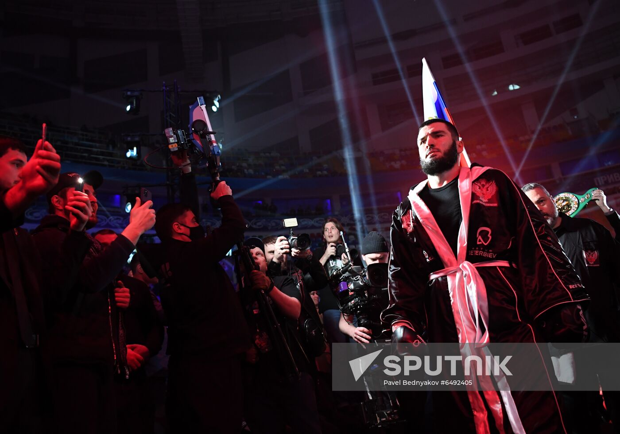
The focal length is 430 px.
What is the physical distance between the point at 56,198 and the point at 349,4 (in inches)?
981

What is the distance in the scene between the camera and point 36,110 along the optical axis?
755 inches

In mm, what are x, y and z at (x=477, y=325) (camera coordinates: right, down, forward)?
(736, 475, 1867)

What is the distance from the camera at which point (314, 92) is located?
2341 centimetres

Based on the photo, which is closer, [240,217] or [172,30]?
[240,217]

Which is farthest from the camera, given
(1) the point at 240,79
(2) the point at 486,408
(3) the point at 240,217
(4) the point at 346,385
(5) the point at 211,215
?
(1) the point at 240,79

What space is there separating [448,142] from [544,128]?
2147 centimetres

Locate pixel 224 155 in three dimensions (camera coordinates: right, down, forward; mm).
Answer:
(-4270, -3078, 21188)

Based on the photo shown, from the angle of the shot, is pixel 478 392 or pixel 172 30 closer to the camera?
pixel 478 392

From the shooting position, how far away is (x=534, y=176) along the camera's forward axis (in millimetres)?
21094

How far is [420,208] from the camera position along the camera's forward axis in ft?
7.32

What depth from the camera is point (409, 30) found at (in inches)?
931

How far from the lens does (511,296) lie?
1.88m

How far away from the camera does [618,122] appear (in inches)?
720

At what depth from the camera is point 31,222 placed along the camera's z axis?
47.8ft

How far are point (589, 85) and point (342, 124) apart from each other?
1240cm

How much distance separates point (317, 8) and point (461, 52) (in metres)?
8.24

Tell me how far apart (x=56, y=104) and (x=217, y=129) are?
24.0ft

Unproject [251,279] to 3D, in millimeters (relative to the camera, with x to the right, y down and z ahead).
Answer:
(-352, 376, 2551)

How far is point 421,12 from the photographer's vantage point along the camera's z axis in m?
23.4

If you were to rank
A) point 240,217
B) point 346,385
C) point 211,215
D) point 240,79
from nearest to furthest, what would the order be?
point 240,217 < point 346,385 < point 211,215 < point 240,79

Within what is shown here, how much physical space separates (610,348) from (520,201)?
1882 mm

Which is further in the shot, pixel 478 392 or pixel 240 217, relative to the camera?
pixel 240 217
